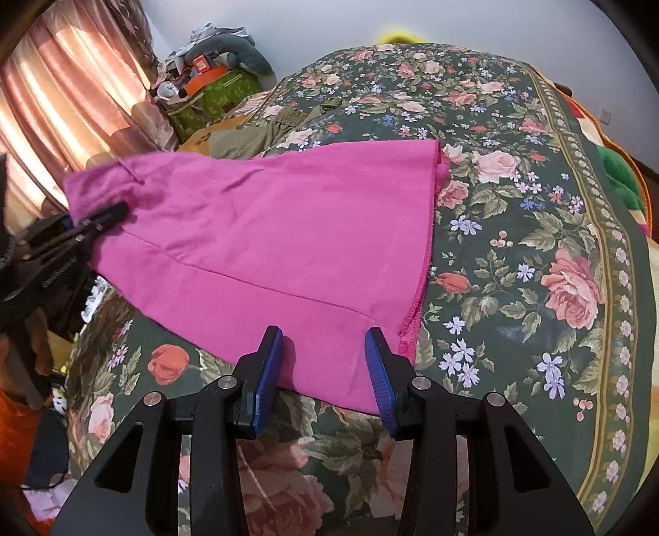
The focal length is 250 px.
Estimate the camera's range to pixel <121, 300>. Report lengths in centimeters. 17.3 cm
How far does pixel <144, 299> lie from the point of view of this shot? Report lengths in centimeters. 14.3 cm
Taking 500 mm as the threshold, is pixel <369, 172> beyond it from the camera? No
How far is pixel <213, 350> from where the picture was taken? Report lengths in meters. 0.116 m
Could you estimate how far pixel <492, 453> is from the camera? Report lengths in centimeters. 4.3 cm
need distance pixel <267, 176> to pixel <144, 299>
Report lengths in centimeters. 15.9 cm
